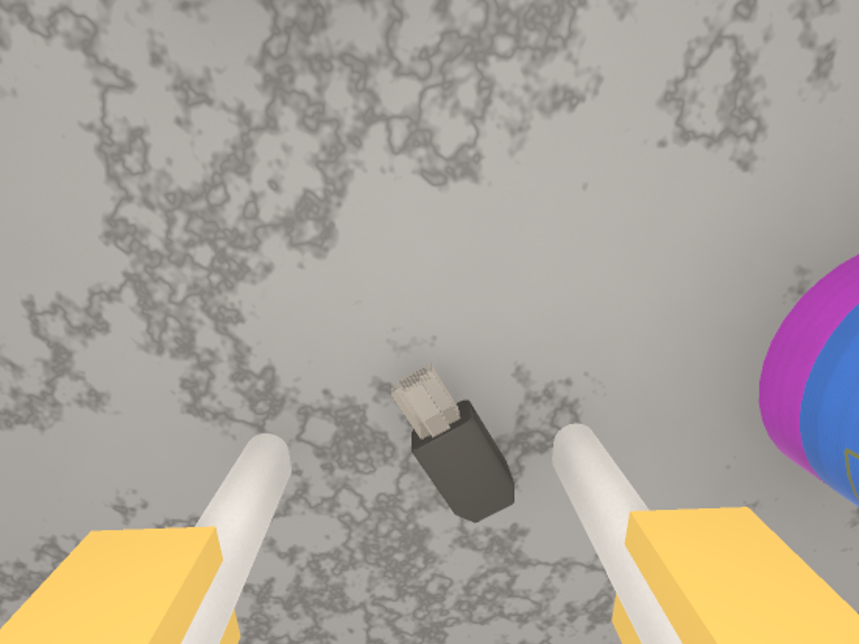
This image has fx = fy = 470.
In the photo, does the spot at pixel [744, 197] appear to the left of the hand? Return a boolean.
False
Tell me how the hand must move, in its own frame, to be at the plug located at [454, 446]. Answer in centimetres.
right by 0.8, up by 0.5, back by 0.7
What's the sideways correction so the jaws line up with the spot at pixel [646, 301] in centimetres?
right by 5.8
